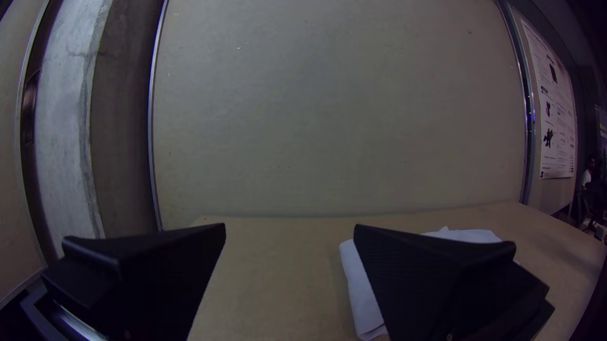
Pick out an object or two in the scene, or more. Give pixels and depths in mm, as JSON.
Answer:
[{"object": "shirt", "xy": [362, 290], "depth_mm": 249}]

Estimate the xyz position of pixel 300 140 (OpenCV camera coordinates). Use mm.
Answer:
(28, -84, 563)

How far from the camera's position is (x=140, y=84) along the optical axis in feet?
1.68

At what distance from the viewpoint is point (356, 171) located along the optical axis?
57.4 centimetres

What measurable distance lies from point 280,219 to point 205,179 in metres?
0.24

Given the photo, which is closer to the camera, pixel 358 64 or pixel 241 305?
pixel 241 305

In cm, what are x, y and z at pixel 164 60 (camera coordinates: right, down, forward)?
(-38.1, -34.3, 51.8)

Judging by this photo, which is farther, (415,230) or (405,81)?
(405,81)

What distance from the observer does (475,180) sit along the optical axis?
56.4 cm

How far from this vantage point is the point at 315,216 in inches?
23.44

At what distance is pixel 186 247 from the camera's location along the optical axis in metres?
0.07

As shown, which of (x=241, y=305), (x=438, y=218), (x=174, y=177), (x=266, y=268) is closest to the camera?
(x=241, y=305)

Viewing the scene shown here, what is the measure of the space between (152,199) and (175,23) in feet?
1.86

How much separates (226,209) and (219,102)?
0.30m

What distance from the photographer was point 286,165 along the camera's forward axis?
57.3cm

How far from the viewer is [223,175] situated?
57.9cm

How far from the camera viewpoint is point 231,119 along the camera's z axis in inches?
21.79

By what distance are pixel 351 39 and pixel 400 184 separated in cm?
43.9
